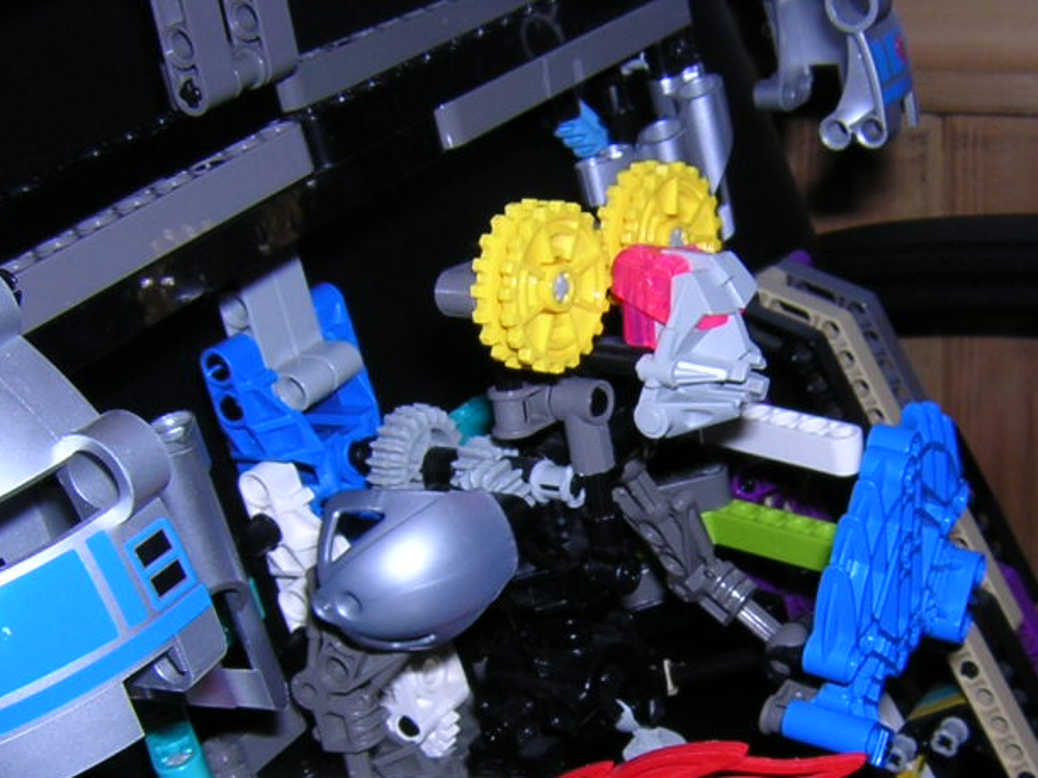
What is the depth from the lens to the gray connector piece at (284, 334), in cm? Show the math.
Opposite edges: (254, 281), (331, 395)
Physical span across the line of sight ≈ 2.5 cm
Span in pixels = √((331 − 254)² + (395 − 281)²) = 138 px
Focal length ≈ 1810 px
Distance = focal length × physical span ÷ span in pixels = 1810 × 2.5 ÷ 138 = 32.8 cm
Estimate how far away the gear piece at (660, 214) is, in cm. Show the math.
Opposite edges: (597, 214), (720, 214)
Physical span across the line of sight ≈ 2.1 cm
Span in pixels = 720 − 597 = 123 px
Distance = focal length × physical span ÷ span in pixels = 1810 × 2.1 ÷ 123 = 30.9 cm
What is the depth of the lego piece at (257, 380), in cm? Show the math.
Opposite edges: (243, 292), (316, 512)
Physical span across the line of sight ≈ 4.4 cm
Span in pixels = √((316 − 243)² + (512 − 292)²) = 232 px
Distance = focal length × physical span ÷ span in pixels = 1810 × 4.4 ÷ 232 = 34.3 cm
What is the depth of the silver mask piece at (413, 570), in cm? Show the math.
Opposite edges: (315, 570), (517, 570)
Physical span across the line of sight ≈ 3.4 cm
Span in pixels = 517 − 315 = 202 px
Distance = focal length × physical span ÷ span in pixels = 1810 × 3.4 ÷ 202 = 30.5 cm
